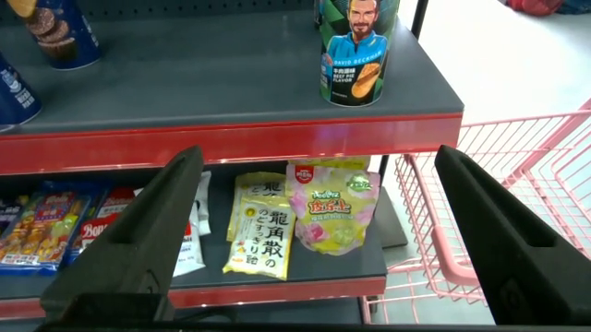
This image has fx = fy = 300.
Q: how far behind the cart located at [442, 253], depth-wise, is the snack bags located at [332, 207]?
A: Roughly 5.3 inches
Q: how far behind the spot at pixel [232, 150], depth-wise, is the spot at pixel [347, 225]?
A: Roughly 12.3 inches
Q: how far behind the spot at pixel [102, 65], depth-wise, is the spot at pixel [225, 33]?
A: Roughly 2.5 inches
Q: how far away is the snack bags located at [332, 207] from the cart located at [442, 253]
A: Roughly 8.1 inches
